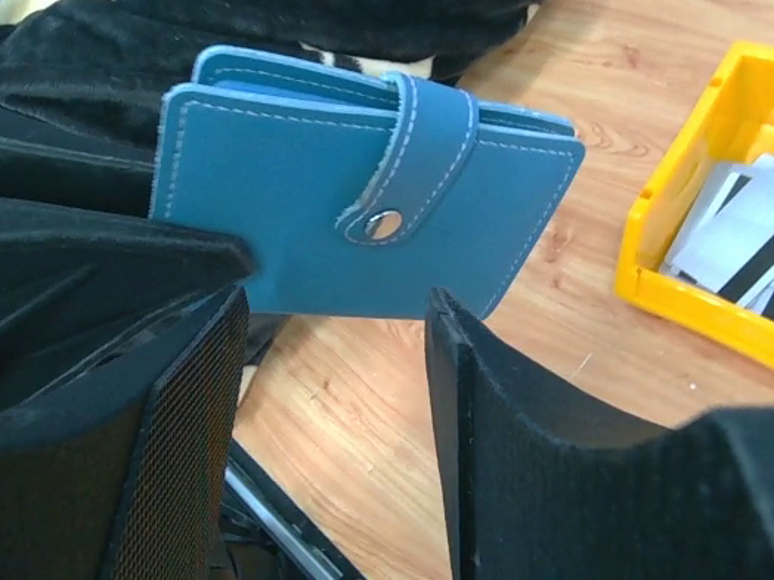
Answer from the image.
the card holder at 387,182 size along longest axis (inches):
4
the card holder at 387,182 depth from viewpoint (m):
0.14
